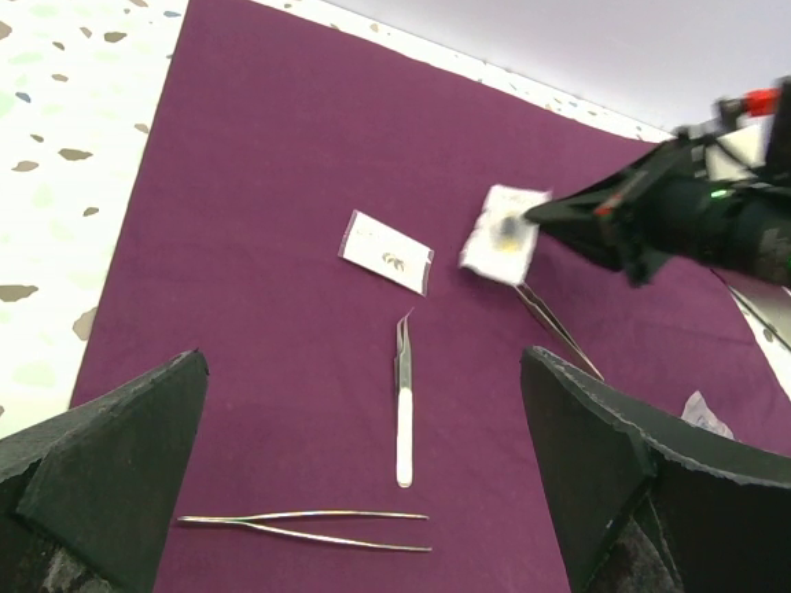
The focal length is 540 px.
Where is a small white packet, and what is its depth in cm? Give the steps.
Location: (499, 257)
Opposite edges: (476, 222), (536, 241)
Size in pixels = sqrt((536 - 476)^2 + (241 - 222)^2) = 63 px
Real size: about 5.2 cm
Depth = focal length * real size / size in pixels = 540 * 5.2 / 63 = 44.6 cm
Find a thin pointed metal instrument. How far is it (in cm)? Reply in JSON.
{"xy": [251, 520], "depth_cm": 26.5}
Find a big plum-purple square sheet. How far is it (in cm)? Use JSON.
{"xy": [294, 125], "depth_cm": 44.6}
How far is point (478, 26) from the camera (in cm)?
63.4
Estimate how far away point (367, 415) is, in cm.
32.5
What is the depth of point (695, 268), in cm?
59.1
